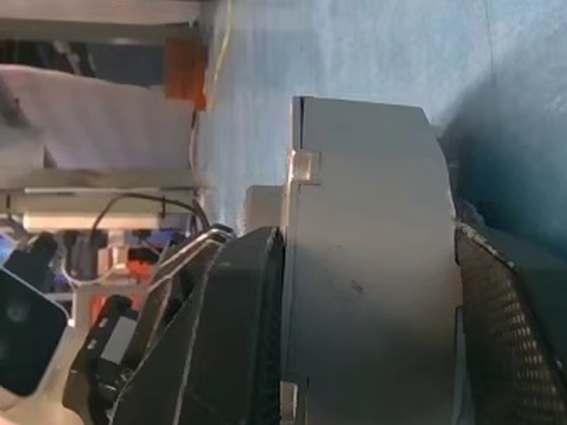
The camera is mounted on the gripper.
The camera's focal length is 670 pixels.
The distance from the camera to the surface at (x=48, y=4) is 0.928 m.
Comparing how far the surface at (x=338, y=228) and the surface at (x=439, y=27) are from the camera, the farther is the surface at (x=439, y=27).
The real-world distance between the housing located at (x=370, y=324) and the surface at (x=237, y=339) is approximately 0.026 m.
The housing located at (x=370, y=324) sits 0.092 m from the camera.
